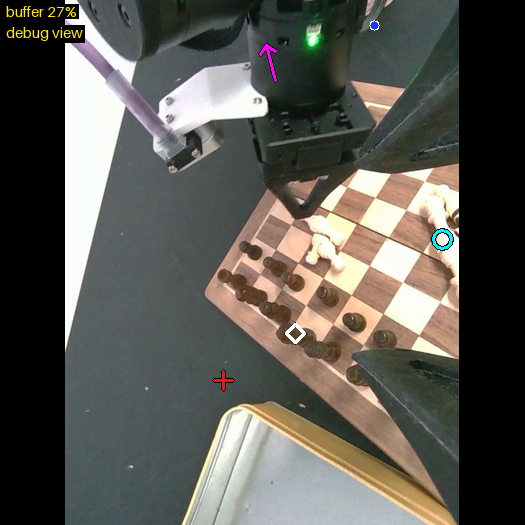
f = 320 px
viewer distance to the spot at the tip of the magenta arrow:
6.2 inches
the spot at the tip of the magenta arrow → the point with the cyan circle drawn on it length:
7.1 inches
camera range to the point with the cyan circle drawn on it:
9.5 inches
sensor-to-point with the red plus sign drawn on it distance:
13.4 inches
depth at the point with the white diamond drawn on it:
9.8 inches
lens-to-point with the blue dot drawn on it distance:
15.3 inches
